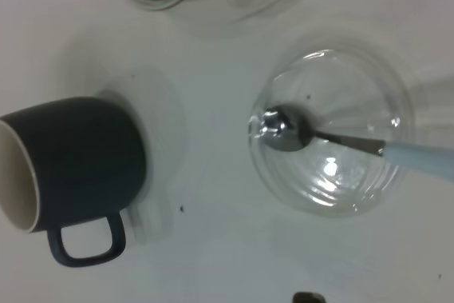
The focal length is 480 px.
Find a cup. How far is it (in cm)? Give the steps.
Pixel: (65, 158)
Endpoints: (51, 102), (92, 264)
Apparent size = √((92 - 51)² + (264 - 102)²) = 167 px
True size ≈ 11.9 cm
Depth = focal length × true size / apparent size = 480 × 11.9 / 167 = 34.2 cm
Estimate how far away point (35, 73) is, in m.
0.445
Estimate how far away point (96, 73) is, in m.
0.381
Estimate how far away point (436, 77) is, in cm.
21.4
